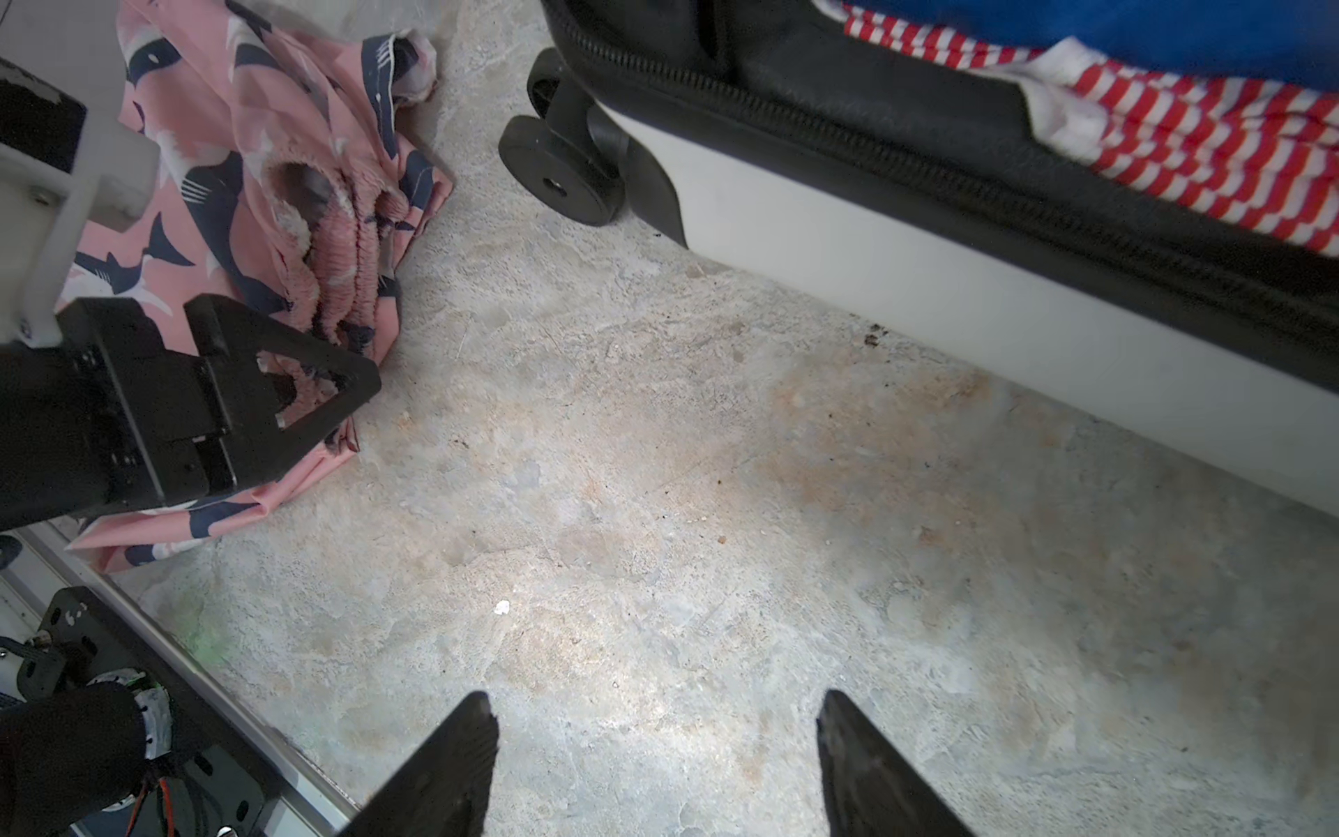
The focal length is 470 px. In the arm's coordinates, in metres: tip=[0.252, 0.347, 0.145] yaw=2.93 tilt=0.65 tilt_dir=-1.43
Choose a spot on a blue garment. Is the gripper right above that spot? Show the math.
Blue garment: at (1188, 47)
Where the gripper would land: (710, 603)
Offset right in the image: about 0.160 m
Offset up in the image: about 0.177 m
Image right, in the arm's axes = (cos(yaw), sin(yaw)) = (cos(2.93), sin(2.93)) = (-0.978, 0.210)
Image up, in the arm's axes = (-sin(yaw), cos(yaw)) = (-0.210, -0.978)
Move = offset right * image right + offset up * image up = 0.160 * (-0.978, 0.210) + 0.177 * (-0.210, -0.978) = (-0.194, -0.140) m
Goal = tip + move = (0.252, 0.347) + (-0.194, -0.140) = (0.058, 0.207) m
Distance to move = sqrt((-0.194)^2 + (-0.140)^2) = 0.239 m
Lined up (within 0.02 m)? 0.239 >= 0.02, so no
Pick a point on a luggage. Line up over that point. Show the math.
Luggage: at (853, 169)
Where the gripper would land: (710, 603)
Offset right in the image: about 0.048 m
Offset up in the image: about 0.113 m
Image right, in the arm's axes = (cos(yaw), sin(yaw)) = (cos(2.93), sin(2.93)) = (-0.978, 0.210)
Image up, in the arm's axes = (-sin(yaw), cos(yaw)) = (-0.210, -0.978)
Move = offset right * image right + offset up * image up = 0.048 * (-0.978, 0.210) + 0.113 * (-0.210, -0.978) = (-0.071, -0.100) m
Goal = tip + move = (0.252, 0.347) + (-0.071, -0.100) = (0.181, 0.247) m
Distance to move = sqrt((-0.071)^2 + (-0.100)^2) = 0.123 m
Lined up already (within 0.02 m)? 0.123 >= 0.02, so no
